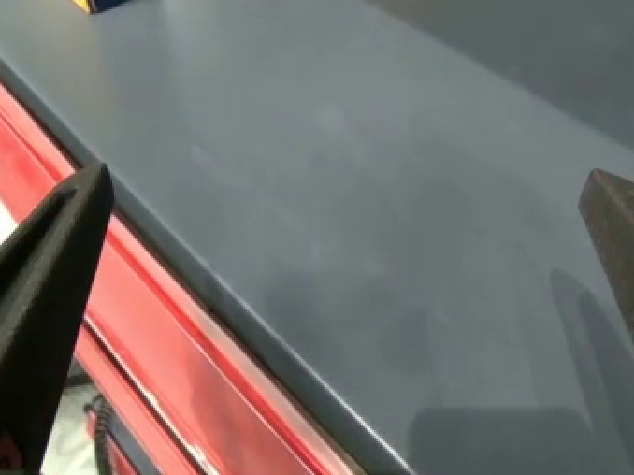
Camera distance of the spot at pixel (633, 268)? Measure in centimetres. 10.7 cm
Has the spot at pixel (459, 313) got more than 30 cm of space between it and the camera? no
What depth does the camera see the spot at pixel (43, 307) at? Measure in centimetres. 9.0 cm
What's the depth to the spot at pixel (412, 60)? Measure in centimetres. 24.4 cm
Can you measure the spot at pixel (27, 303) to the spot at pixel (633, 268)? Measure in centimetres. 9.8 cm
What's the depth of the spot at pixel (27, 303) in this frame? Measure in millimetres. 86 mm
